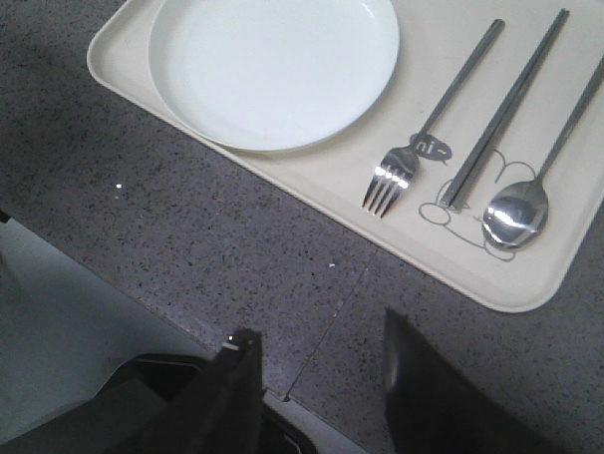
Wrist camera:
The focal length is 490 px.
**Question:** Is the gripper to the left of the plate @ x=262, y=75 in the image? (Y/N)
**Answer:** N

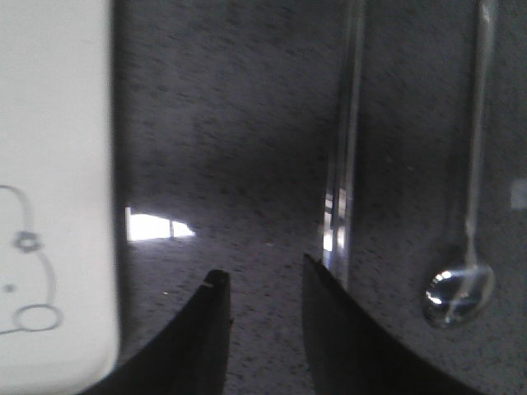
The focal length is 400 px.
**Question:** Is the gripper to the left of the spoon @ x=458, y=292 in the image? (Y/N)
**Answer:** Y

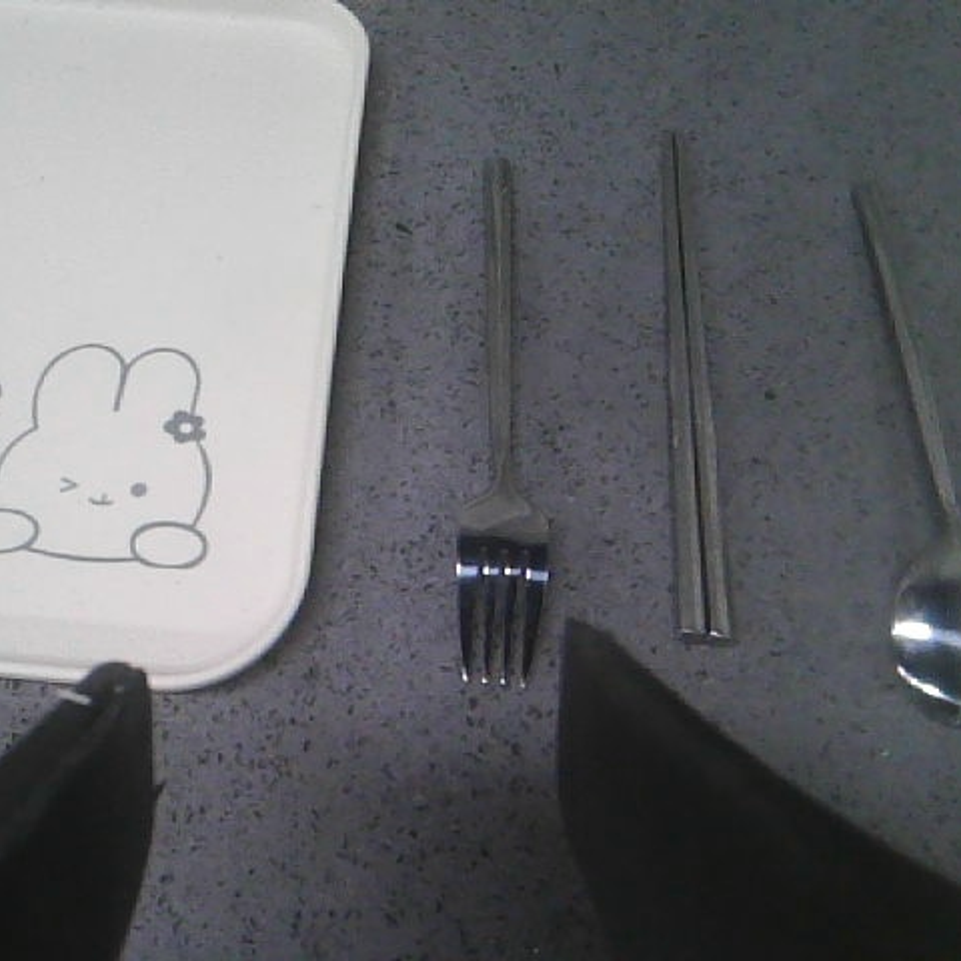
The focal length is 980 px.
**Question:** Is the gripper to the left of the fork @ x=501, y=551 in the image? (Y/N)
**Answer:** Y

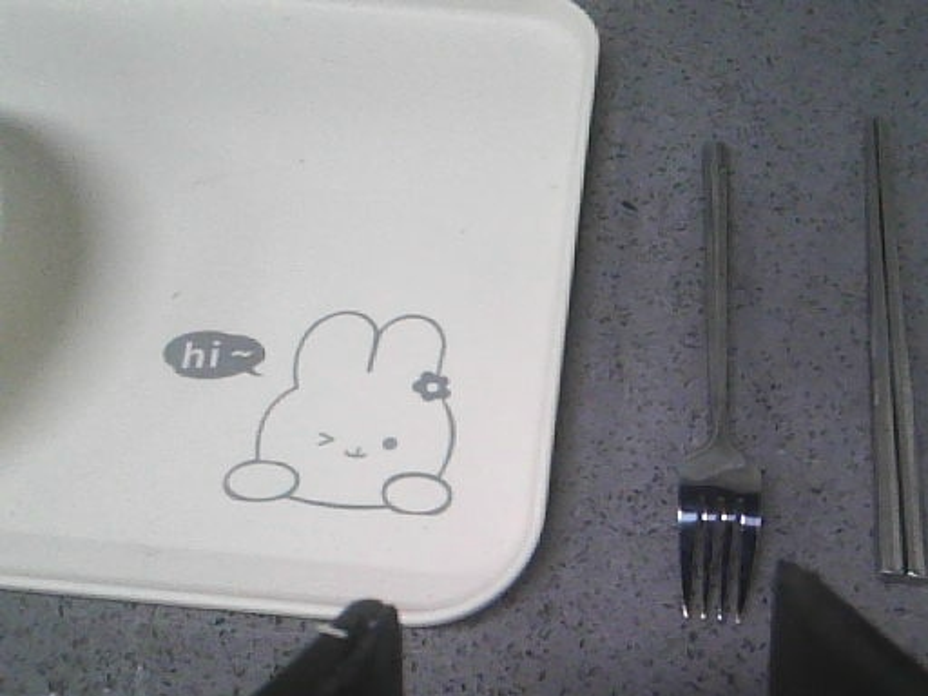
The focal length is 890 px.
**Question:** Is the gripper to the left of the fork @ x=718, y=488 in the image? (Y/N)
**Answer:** Y

